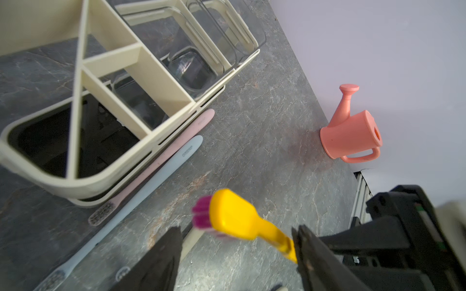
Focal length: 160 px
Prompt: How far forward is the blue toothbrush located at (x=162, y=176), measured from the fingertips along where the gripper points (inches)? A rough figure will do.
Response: 3 inches more.

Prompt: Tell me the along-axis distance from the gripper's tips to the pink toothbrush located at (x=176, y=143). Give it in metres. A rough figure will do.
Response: About 0.12 metres along the axis.

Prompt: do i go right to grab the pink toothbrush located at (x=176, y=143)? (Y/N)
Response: N

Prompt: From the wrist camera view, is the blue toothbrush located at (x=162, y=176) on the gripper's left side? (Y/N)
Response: Y

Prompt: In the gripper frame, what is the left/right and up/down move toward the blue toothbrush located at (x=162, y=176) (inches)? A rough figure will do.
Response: Move 3 inches left and 1 inch down.

